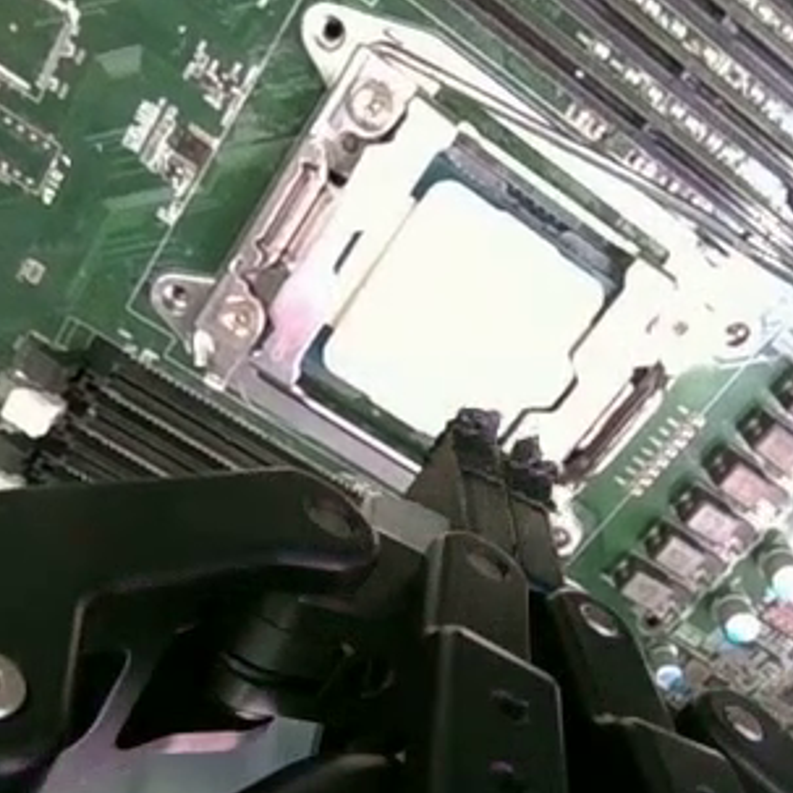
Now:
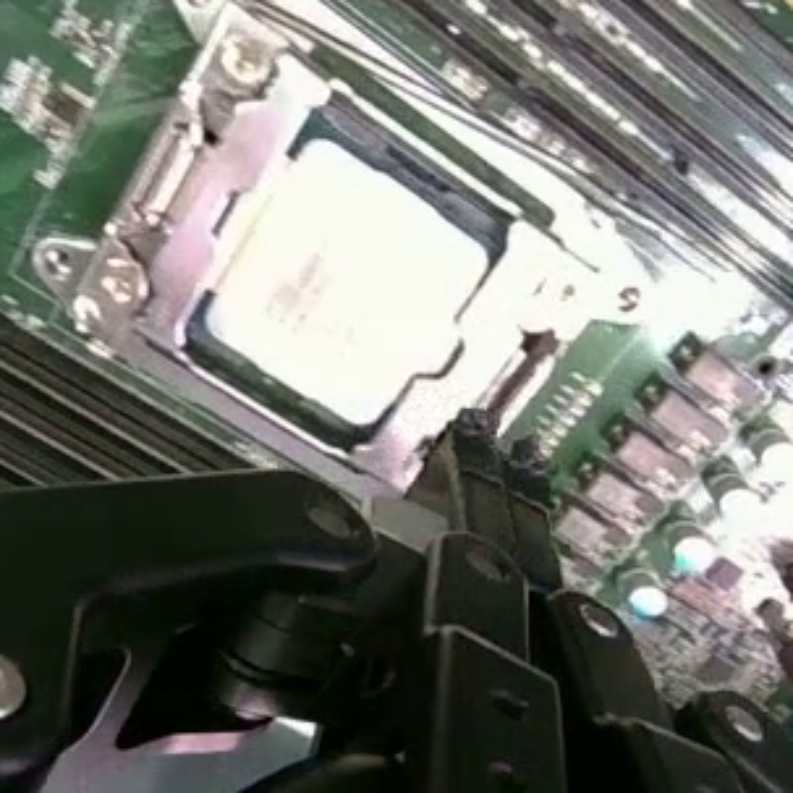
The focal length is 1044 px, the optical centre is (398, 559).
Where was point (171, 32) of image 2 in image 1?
[300, 75]
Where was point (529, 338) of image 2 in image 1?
[638, 372]
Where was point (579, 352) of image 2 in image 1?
[686, 385]
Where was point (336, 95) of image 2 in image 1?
[461, 137]
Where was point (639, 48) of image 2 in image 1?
[761, 93]
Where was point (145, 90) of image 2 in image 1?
[271, 130]
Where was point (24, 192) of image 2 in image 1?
[147, 229]
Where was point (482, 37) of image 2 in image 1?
[608, 82]
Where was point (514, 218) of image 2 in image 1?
[631, 256]
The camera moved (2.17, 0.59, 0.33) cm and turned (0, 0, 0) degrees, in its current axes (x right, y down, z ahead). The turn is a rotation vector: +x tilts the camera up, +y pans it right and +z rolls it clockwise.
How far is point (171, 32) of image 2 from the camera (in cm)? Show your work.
Same point in image 1: (300, 75)
Lens distortion: small
With the camera's turn undone = (300, 75) rotated by (0, 0, 0) degrees = (300, 75)
Parallax in x = 300 - 171 = 129 px
Pixels from centre = 300 - 398 = -98 px
Depth = (focal length * move right - pixels from centre * move ahead) / parallax = (1044 * 2.17 - (-98) * 0.33) / 129 = (2265.48 - (-32.34)) / 129 = 2297.82 / 129 = 17.8 cm
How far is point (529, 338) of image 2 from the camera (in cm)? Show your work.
Same point in image 1: (638, 372)
Lens distortion: small
With the camera's turn undone = (638, 372) rotated by (0, 0, 0) degrees = (638, 372)
Parallax in x = 638 - 529 = 109 px
Pixels from centre = 638 - 398 = 240 px
Depth = (focal length * move right - pixels from centre * move ahead) / parallax = (1044 * 2.17 - 240 * 0.33) / 109 = (2265.48 - 79.2) / 109 = 2186.28 / 109 = 20.1 cm
